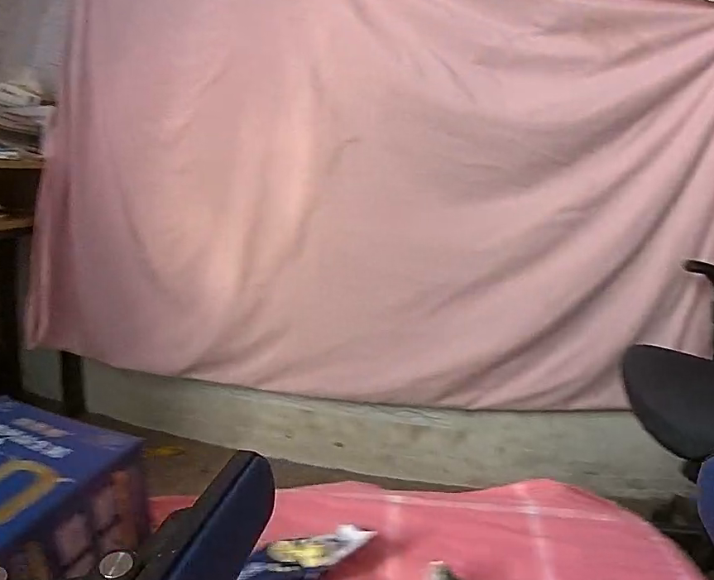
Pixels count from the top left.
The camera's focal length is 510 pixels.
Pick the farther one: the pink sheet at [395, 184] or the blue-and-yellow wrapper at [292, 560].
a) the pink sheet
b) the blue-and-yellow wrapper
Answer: a)
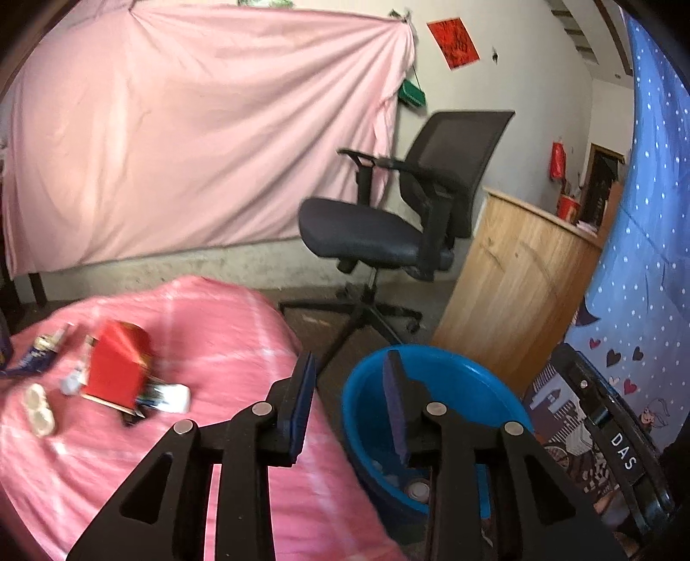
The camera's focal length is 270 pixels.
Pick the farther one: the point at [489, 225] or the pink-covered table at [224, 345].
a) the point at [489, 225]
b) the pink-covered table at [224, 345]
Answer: a)
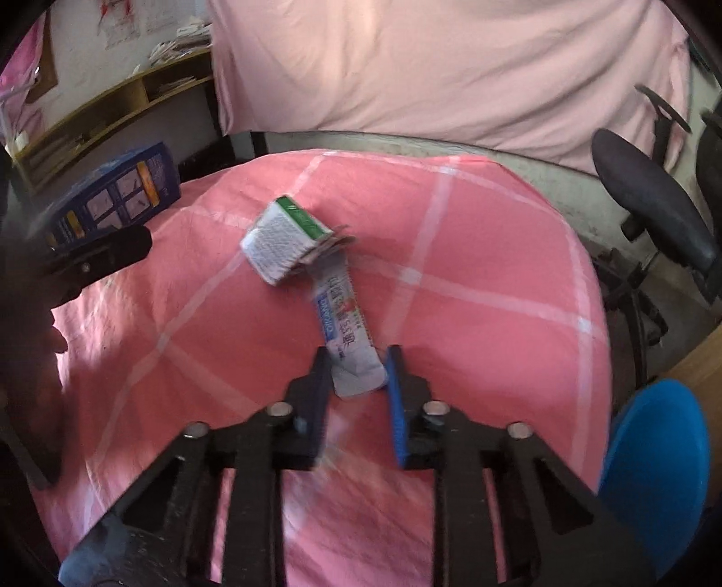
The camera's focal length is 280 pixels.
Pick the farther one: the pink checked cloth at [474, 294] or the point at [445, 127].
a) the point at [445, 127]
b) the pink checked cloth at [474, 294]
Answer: a)
